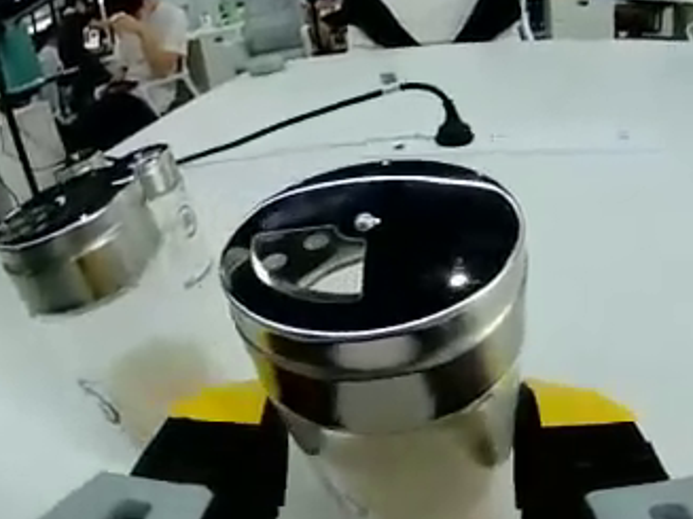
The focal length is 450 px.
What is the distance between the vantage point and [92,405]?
20.7 cm

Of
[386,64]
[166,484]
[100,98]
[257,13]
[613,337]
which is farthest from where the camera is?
[257,13]

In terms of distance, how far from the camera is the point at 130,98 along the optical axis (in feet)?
5.782

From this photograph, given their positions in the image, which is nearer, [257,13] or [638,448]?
[638,448]

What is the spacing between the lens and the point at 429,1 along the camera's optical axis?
3.254ft

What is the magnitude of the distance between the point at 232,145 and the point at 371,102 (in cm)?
20.7

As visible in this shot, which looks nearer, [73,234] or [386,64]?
[73,234]

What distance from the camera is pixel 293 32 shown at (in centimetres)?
300.9

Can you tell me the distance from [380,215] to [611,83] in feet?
1.916

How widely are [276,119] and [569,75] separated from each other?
42.4 cm

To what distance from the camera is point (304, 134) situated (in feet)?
1.642

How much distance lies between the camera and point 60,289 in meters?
0.104

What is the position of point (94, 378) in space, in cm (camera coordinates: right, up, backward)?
(-8.0, -4.1, -12.3)

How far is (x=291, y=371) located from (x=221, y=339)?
7.23 inches

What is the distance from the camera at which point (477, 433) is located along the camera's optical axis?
76 mm

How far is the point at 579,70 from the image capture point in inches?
22.07

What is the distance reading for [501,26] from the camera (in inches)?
38.20

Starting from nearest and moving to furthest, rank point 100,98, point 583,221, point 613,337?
1. point 613,337
2. point 583,221
3. point 100,98

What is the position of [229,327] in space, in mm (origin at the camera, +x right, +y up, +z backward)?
(-66, -40, -247)

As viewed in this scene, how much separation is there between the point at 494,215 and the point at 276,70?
3.063 ft

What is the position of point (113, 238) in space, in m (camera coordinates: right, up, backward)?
(-0.063, 0.003, -0.109)

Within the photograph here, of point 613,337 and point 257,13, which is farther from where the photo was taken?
point 257,13

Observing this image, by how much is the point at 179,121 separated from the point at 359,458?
712 millimetres
